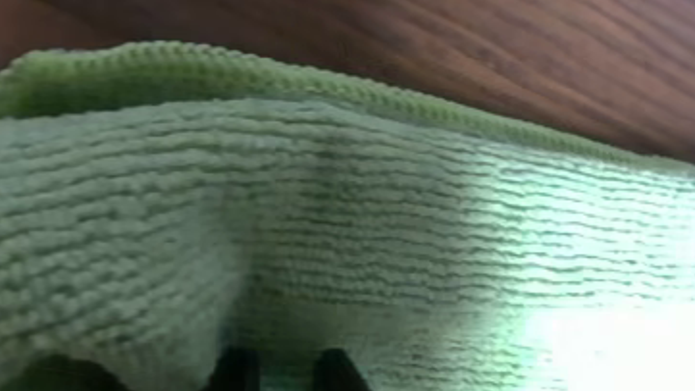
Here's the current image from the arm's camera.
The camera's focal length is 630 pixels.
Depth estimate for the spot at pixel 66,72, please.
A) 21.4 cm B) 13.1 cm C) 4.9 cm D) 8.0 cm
D
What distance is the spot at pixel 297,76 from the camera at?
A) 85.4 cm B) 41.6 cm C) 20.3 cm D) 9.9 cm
D
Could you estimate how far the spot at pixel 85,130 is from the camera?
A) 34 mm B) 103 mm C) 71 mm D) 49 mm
C
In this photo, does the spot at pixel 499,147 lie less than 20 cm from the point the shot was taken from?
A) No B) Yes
B
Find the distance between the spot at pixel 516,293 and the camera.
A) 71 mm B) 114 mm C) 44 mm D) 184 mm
B
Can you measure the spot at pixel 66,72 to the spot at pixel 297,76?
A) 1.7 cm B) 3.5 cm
B
